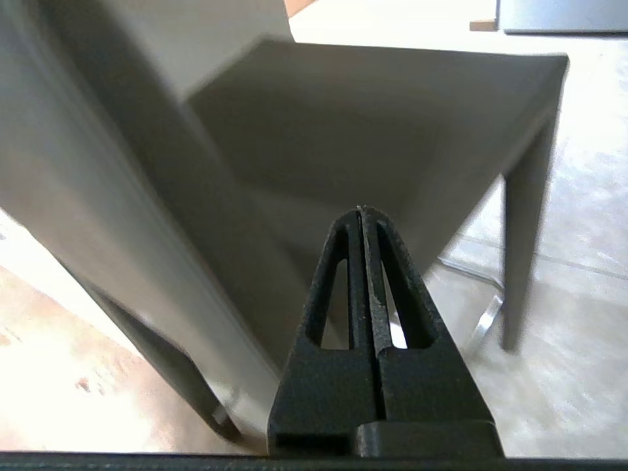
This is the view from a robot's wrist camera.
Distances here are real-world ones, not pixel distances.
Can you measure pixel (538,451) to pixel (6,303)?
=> About 1374mm.
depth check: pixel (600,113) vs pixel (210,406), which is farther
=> Pixel (600,113).
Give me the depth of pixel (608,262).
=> About 817mm.
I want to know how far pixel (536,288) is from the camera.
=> About 825mm.
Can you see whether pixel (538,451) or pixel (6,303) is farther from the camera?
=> Pixel (6,303).
